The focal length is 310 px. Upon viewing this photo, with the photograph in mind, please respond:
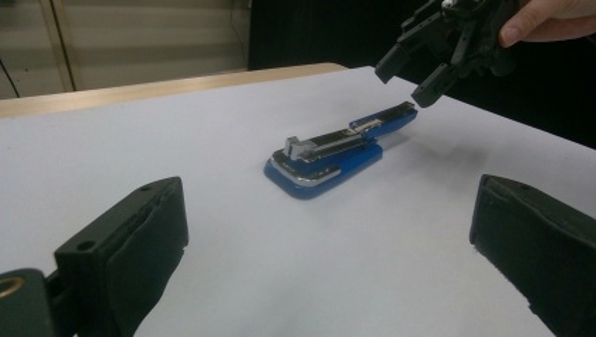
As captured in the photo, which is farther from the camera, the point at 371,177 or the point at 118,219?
the point at 371,177

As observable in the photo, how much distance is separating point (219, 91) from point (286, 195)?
0.720ft

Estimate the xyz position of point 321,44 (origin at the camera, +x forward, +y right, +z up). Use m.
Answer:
(1.236, 0.094, 0.507)

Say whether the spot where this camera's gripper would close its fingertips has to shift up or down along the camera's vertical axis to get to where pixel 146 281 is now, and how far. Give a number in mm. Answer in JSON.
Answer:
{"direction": "down", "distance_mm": 19}

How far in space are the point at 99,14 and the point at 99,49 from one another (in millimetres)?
130

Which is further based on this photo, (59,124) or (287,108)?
(287,108)

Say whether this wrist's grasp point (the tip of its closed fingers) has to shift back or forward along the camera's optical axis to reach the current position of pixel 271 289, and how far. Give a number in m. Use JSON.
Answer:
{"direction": "forward", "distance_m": 0.069}

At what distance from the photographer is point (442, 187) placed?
12.16 inches

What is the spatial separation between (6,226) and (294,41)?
1.299 meters

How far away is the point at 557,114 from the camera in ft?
2.348

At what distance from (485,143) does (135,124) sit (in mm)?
439

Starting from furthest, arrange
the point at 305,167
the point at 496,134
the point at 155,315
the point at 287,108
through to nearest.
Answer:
the point at 496,134, the point at 287,108, the point at 305,167, the point at 155,315

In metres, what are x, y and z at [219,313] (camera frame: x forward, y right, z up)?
(0.166, -0.043, -0.079)

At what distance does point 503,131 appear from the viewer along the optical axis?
474 millimetres

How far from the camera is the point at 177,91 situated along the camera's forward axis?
0.416 m

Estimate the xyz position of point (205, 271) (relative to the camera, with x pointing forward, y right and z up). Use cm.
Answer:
(18.5, -5.6, -6.3)

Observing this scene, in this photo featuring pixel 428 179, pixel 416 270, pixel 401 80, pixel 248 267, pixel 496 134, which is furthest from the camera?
pixel 401 80

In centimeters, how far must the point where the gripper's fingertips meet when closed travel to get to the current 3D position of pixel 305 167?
14.9

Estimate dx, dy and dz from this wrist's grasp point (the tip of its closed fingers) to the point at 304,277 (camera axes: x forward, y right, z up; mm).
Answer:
(80, -6, -62)

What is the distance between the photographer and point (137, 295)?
67mm

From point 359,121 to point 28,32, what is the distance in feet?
4.240

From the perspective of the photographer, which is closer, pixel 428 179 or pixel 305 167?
pixel 305 167

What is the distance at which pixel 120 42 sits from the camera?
4.066ft

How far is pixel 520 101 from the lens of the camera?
0.757 meters

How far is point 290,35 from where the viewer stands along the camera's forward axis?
133.5cm

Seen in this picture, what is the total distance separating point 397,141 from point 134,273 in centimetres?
35.5

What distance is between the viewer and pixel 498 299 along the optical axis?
204 millimetres
